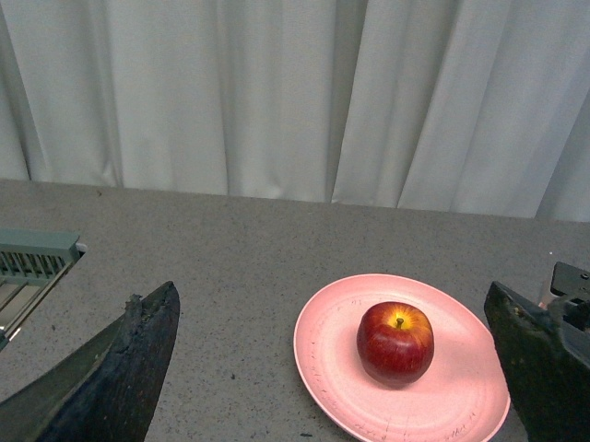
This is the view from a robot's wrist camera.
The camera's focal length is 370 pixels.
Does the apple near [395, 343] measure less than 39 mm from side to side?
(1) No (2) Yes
(1) No
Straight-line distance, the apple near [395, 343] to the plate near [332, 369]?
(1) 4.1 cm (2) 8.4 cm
(2) 8.4 cm
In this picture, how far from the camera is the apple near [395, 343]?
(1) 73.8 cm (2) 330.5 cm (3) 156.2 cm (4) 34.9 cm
(4) 34.9 cm
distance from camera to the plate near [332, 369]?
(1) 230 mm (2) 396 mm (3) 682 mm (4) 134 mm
(2) 396 mm
